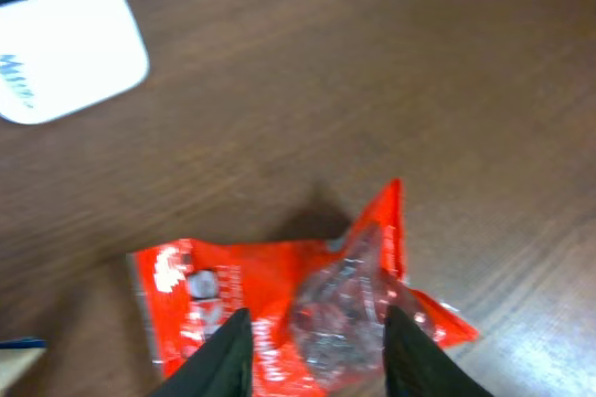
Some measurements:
Q: Is the red snack bag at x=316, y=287 within a radius of 3.4cm around the gripper fingertips? Return a boolean.
A: false
